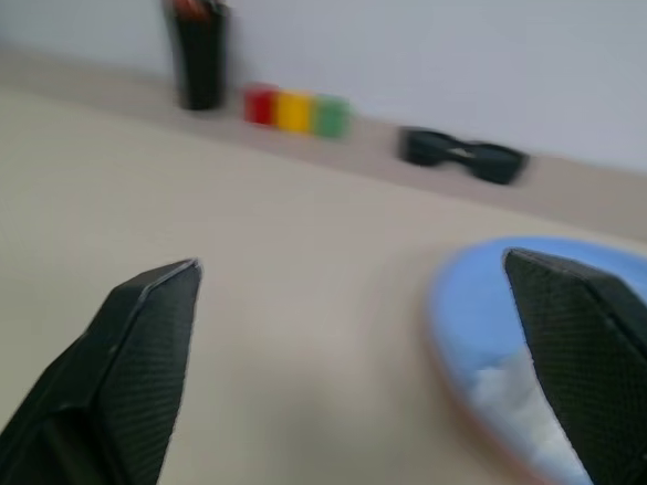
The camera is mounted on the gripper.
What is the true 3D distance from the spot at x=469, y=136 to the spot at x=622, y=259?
About 0.316m, straight-line.
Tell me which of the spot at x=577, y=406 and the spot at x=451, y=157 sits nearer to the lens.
The closer one is the spot at x=577, y=406.
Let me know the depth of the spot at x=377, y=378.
Roughly 0.223m.
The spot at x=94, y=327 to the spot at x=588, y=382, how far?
0.078m or so.
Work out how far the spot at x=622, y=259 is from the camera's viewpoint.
0.293m from the camera.
